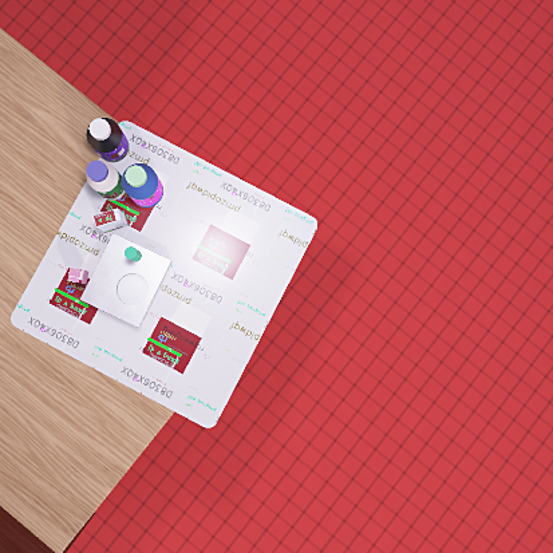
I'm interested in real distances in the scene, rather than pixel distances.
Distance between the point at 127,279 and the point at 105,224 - 106 mm
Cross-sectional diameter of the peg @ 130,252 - 19 mm
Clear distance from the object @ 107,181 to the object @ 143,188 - 7 mm
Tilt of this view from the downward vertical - 4°
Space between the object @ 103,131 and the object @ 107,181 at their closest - 17 mm
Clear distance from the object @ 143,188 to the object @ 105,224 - 26 mm
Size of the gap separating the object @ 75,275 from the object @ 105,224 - 68 mm
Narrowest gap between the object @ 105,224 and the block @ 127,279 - 8 mm
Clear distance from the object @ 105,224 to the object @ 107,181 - 29 mm
